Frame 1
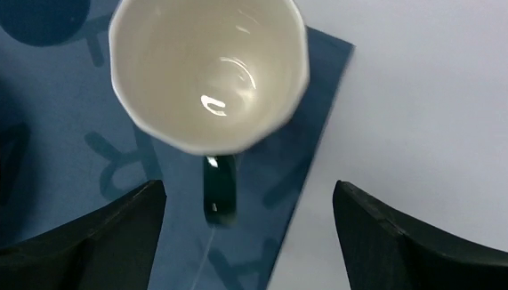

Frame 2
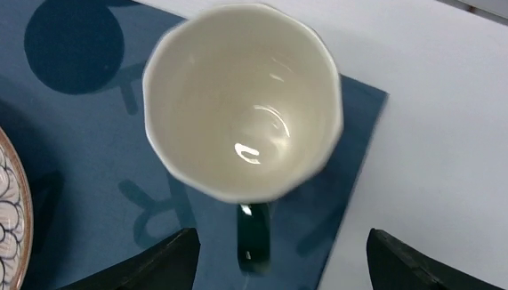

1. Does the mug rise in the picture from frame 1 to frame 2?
no
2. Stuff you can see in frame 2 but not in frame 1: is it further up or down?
up
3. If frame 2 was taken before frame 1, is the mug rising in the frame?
yes
